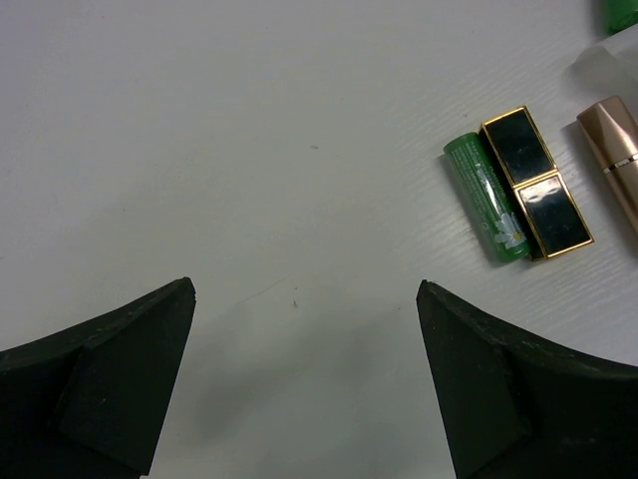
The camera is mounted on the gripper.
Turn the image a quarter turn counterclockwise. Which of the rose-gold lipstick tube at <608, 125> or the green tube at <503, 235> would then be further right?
the green tube
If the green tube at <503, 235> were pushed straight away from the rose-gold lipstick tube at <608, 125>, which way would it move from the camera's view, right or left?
left
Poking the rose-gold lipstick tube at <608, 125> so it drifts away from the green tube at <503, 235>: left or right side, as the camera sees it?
left
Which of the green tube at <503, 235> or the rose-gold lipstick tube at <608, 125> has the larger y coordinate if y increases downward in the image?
the green tube
